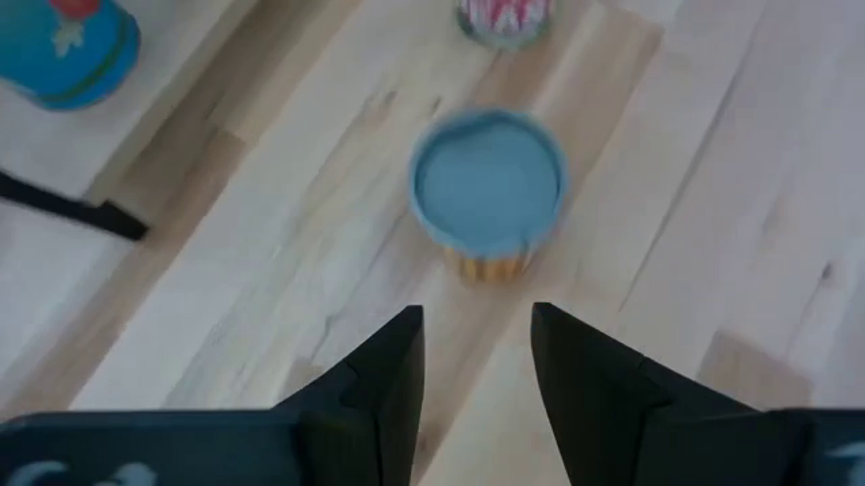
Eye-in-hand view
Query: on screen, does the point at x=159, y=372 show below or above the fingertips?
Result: Below
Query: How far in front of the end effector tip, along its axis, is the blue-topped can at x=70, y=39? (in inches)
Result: Approximately 4.5 in
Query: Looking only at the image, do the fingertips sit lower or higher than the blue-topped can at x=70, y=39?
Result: Lower
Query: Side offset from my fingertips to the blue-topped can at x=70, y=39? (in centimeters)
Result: Left by 17.3 cm
